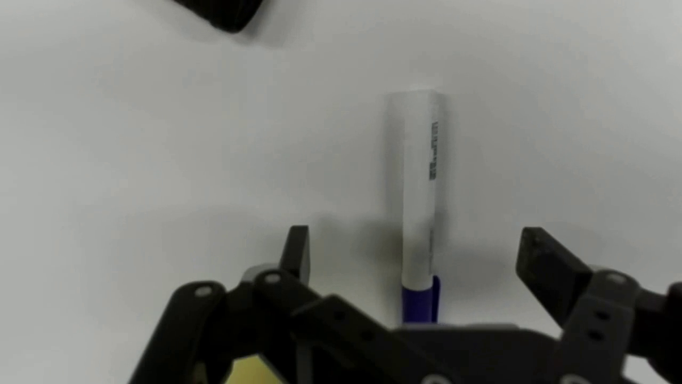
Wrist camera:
### What is the depth value of pixel [532, 120], in mm? A rough figure will do. Return JSON.
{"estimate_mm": 178}

### Given pixel [237, 302] and pixel [91, 257], return the one closer to the camera. Return JSON.
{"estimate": "pixel [237, 302]"}

### Verify: pixel [135, 361] has smaller depth from the camera than pixel [520, 226]. Return JSON.
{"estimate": false}

### What's the distance from my viewpoint to pixel [301, 159], in mm? A rough figure will do. Return JSON.
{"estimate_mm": 190}

### Estimate the real-world distance between pixel [91, 257] and pixel [135, 361]. In mm, please. A rough figure will do. Return JSON.
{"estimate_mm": 71}

### depth of pixel [363, 40]
In mm, please. A rough figure will do. Return JSON.
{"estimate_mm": 171}

